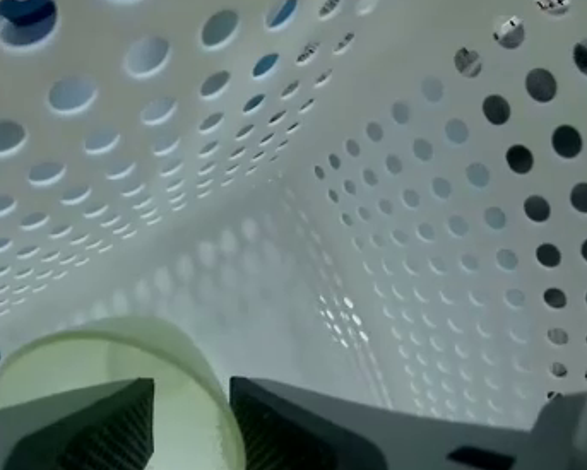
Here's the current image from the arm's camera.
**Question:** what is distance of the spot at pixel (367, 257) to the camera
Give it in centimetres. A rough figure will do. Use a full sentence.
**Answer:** Along the camera's viewing axis, the spot at pixel (367, 257) is 17 centimetres out.

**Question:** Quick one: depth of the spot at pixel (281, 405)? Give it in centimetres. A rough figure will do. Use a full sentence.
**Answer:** From the lens, the spot at pixel (281, 405) is about 7 centimetres away.

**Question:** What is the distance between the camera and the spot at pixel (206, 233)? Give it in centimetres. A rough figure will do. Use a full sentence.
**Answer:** Relative to the camera, the spot at pixel (206, 233) sits at a depth of 16 centimetres.

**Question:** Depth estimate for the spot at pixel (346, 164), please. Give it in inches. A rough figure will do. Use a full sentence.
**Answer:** The distance between the lens and the spot at pixel (346, 164) is 6 inches.

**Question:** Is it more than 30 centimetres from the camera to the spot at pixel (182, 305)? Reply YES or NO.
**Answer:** NO.

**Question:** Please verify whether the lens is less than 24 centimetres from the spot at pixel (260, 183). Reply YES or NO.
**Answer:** YES.

